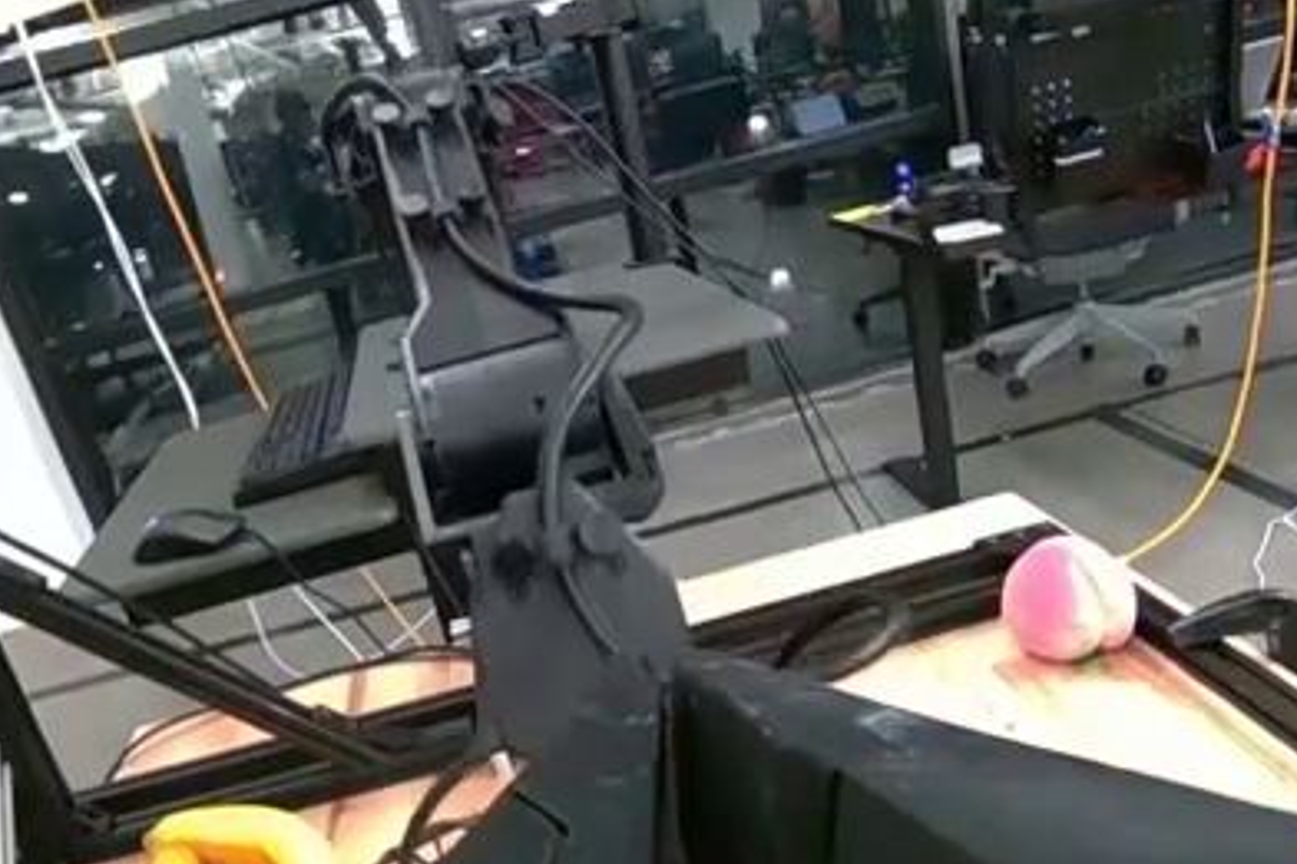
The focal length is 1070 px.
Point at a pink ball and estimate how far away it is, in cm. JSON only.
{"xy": [1067, 597], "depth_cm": 65.9}
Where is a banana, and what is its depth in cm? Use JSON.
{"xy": [253, 839], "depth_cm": 66.0}
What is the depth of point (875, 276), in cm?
389.4
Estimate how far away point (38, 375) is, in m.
3.635
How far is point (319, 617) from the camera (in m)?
2.683
